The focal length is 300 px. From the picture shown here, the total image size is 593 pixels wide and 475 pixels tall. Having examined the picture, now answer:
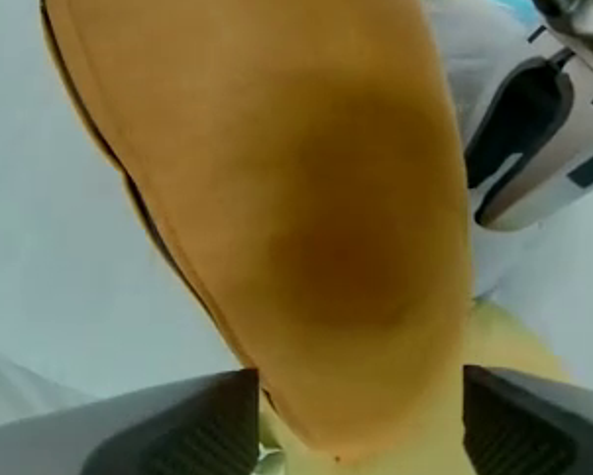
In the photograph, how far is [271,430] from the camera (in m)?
0.236

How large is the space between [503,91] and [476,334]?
0.230 meters

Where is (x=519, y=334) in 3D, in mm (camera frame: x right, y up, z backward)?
(217, -102, -235)

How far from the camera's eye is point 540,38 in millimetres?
111

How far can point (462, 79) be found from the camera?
0.211 m

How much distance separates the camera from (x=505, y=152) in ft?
0.518

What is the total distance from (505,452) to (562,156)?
12.3 centimetres

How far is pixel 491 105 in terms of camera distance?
0.484 feet

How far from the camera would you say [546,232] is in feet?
0.811

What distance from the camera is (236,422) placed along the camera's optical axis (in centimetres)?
8.3

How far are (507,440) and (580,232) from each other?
0.311 m

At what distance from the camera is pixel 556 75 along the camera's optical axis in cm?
10.4

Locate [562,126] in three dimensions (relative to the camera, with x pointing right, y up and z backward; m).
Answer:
(0.119, 0.052, -0.095)

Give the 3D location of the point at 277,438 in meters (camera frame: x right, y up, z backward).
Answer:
(-0.022, -0.172, -0.232)

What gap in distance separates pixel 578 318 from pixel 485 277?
4.24 inches

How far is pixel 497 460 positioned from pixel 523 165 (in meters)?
0.132

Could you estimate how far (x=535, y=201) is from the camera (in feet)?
0.386

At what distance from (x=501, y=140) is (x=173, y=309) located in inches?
10.15
